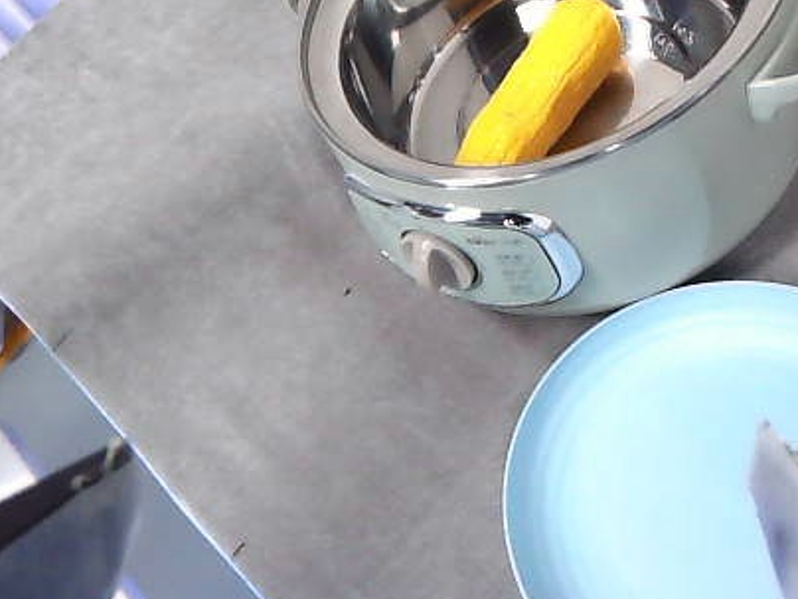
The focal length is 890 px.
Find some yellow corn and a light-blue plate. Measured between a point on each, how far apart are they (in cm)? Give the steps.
Yellow corn: at (571, 50), depth ≈ 44.8 cm
Light-blue plate: at (642, 568), depth ≈ 39.3 cm
Offset in the image plane ≈ 24.5 cm
Depth offset = 44.8 - 39.3 = 5.5 cm
Straight-line distance = √(offset in the image plane² + depth offset²) = √(24.5² + 5.5²) = 25.1 cm
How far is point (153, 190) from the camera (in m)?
0.639
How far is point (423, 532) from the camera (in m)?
0.443
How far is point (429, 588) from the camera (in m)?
0.428
